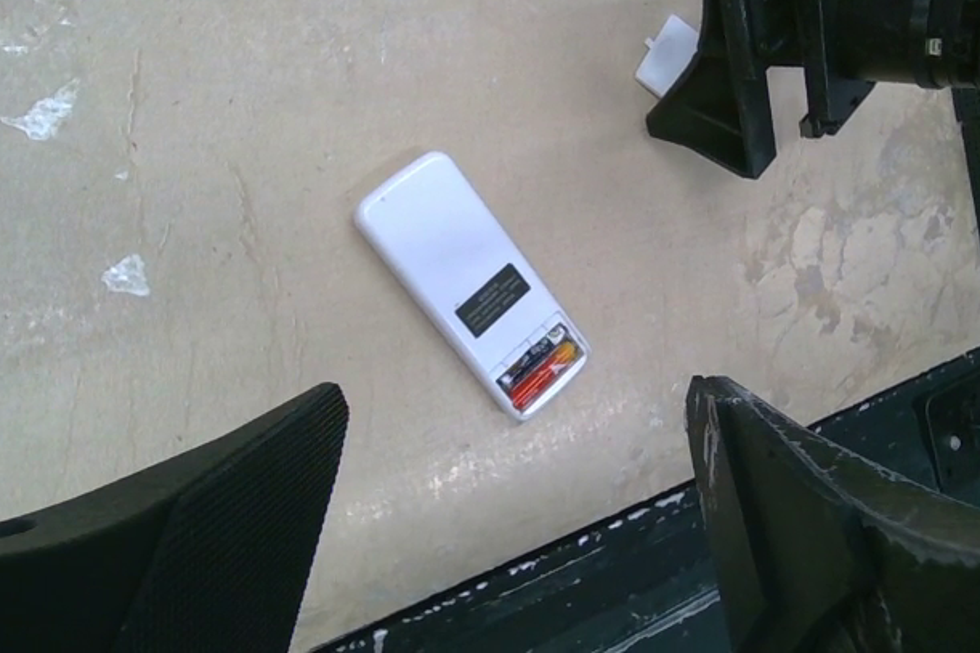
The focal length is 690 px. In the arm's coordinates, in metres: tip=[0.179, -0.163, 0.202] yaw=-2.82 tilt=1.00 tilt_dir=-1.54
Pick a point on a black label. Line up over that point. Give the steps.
Black label: pixel (498, 296)
Going straight down, the gripper lands at: (373, 360)
Offset right in the image ≈ 0.055 m
Offset up in the image ≈ 0.031 m
Image right, in the arm's axes = (cos(yaw), sin(yaw)) = (cos(-2.82), sin(-2.82)) = (-0.949, -0.316)
Image up, in the arm's axes = (-sin(yaw), cos(yaw)) = (0.316, -0.949)
Move = offset right * image right + offset up * image up = 0.055 * (-0.949, -0.316) + 0.031 * (0.316, -0.949) = (-0.042, -0.047) m
Target = tip + move = (0.179, -0.163) + (-0.042, -0.047) = (0.137, -0.210) m
Length of the move = sqrt((-0.042)^2 + (-0.047)^2) = 0.063 m
Already lined up (within 0.02 m)? 0.063 >= 0.02, so no
